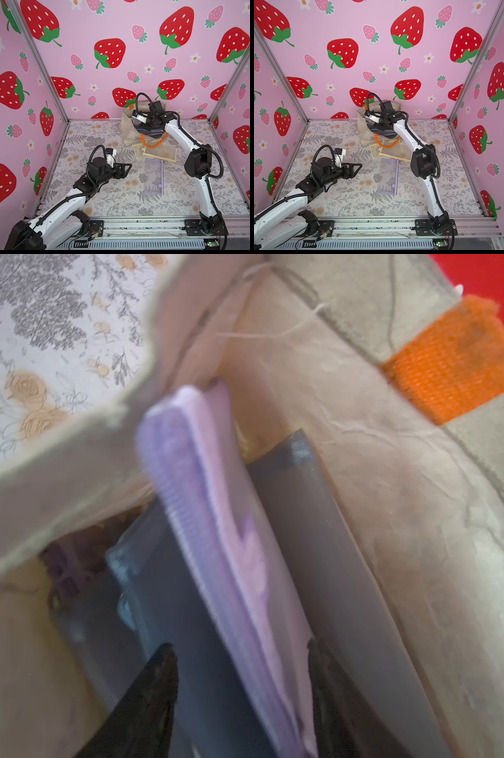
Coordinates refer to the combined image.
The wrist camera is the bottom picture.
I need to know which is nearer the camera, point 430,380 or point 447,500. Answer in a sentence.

That would be point 430,380.

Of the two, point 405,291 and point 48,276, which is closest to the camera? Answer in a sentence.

Point 405,291 is closer to the camera.

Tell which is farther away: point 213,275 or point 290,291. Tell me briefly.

Probably point 290,291.

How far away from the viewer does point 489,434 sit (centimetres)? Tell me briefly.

Around 12.1 centimeters.

